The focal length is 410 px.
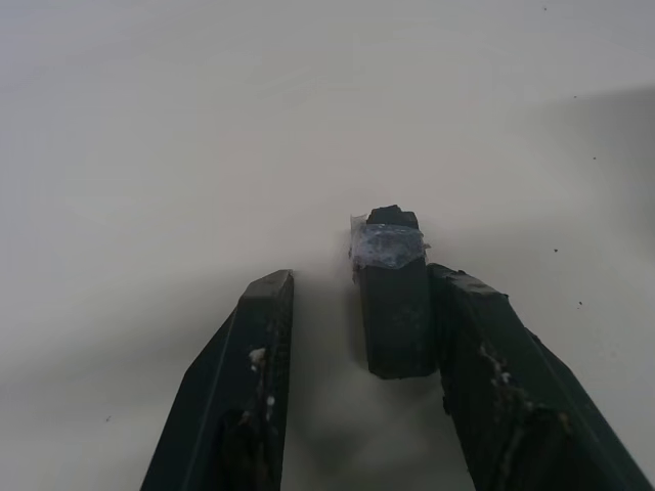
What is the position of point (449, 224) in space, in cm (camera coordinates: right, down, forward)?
(3.3, -0.7, 11.3)

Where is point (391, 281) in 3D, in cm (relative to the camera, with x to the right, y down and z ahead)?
(1.4, 0.7, 9.3)

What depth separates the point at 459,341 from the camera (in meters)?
0.081

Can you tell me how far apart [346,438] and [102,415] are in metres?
0.058

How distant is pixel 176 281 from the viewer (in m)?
0.111

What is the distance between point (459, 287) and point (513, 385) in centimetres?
2.5

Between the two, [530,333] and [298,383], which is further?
[298,383]

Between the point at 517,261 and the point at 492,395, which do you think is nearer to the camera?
the point at 492,395

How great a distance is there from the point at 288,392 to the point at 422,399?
31mm

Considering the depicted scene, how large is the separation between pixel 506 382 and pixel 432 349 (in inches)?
1.17

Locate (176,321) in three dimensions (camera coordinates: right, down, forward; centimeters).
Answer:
(-4.0, 1.9, 10.6)

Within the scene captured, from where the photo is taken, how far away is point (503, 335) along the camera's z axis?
69 millimetres

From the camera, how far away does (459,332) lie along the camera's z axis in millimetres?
80

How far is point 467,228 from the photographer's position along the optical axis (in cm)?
11.2

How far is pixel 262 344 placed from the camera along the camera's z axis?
0.070 metres

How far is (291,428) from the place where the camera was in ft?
0.303

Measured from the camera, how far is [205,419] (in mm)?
60

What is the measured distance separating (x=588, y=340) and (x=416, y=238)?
0.051 metres

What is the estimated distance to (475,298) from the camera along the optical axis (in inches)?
3.11

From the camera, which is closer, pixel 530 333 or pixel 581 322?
pixel 530 333

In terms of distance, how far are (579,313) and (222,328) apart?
0.089 metres
